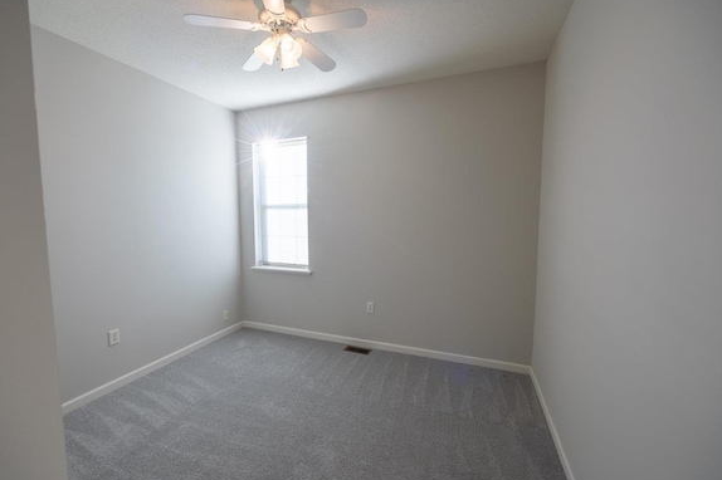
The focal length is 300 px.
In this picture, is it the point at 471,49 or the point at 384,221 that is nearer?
the point at 471,49

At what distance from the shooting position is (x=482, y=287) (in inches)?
107

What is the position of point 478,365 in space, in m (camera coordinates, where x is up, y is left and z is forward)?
(-1.13, -1.05, 2.74)

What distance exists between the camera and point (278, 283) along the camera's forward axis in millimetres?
3470

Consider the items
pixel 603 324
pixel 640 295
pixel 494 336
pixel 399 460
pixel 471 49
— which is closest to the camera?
pixel 640 295

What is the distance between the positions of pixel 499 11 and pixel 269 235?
2.95 metres

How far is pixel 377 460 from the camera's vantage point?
5.51 ft

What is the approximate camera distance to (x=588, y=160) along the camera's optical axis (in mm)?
1500

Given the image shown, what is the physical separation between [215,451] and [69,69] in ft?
8.81

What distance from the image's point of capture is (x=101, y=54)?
7.13 feet

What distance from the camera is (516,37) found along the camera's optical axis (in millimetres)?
2077

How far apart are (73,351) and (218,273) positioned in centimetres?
138

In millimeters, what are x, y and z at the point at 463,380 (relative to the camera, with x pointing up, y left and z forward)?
(-1165, -842, 2508)

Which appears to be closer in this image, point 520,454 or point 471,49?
point 520,454

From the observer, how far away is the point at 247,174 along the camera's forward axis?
3518 millimetres

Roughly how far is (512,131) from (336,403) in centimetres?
255

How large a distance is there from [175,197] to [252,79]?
1305mm

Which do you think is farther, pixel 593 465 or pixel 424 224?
pixel 424 224

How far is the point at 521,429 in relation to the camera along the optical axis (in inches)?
76.2

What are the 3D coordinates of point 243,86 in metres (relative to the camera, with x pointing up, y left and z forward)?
(1.42, 1.09, 2.75)

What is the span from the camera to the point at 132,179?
2.42m

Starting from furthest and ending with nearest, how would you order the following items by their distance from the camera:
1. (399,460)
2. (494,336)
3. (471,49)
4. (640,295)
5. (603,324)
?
(494,336) > (471,49) > (399,460) > (603,324) > (640,295)

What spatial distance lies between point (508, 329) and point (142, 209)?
131 inches
